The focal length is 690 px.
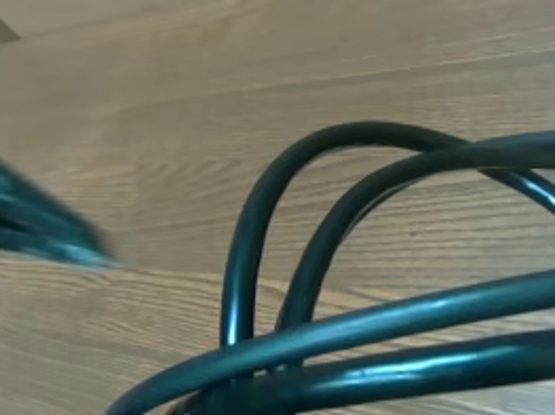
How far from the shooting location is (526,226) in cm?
46.0

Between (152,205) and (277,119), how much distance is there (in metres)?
0.148

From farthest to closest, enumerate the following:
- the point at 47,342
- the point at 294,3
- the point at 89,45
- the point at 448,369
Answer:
the point at 89,45
the point at 294,3
the point at 47,342
the point at 448,369

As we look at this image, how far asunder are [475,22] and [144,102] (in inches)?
14.73

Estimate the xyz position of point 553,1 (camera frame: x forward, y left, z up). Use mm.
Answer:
(563, -223, 167)

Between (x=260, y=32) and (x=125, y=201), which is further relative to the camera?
(x=260, y=32)

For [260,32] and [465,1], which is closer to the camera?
[465,1]

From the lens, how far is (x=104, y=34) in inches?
36.62

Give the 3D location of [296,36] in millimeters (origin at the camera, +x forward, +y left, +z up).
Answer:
(709, -19, 174)

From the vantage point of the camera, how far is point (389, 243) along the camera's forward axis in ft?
1.661

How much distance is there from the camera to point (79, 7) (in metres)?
0.952

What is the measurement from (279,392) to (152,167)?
637 mm

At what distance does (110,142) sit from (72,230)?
0.646m

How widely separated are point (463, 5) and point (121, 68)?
43.1 cm

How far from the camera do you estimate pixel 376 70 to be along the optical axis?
0.620 metres

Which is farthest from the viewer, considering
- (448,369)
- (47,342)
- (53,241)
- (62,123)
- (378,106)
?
(62,123)

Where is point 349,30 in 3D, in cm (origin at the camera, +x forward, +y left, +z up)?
(67.0, -6.9, 17.0)

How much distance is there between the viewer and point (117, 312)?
0.609 m

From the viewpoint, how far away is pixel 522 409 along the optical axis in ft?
1.292

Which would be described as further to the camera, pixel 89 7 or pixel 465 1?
pixel 89 7

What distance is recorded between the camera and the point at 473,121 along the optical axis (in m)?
0.532

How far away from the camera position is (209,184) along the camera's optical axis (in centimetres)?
64.4

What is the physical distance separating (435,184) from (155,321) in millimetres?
259
